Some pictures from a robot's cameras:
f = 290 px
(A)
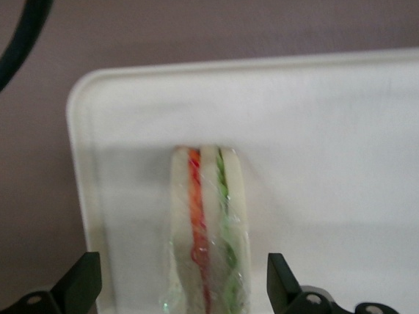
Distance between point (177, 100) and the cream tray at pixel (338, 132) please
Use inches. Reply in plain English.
approx 4.8 inches
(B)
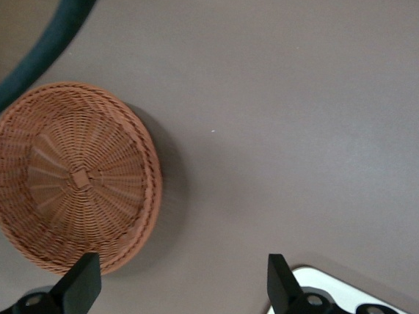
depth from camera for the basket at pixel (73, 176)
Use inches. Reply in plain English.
Its depth is about 18.0 inches.
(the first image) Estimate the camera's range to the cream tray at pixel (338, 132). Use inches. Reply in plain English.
Approximately 8.2 inches.
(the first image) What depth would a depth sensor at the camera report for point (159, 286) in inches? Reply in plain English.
About 9.6 inches.
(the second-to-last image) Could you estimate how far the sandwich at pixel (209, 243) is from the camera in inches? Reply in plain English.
Somewhere near 6.6 inches.
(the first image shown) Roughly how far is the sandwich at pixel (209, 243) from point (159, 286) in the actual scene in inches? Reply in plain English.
4.3 inches
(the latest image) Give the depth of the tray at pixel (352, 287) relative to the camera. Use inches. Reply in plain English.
I'd say 15.8 inches.
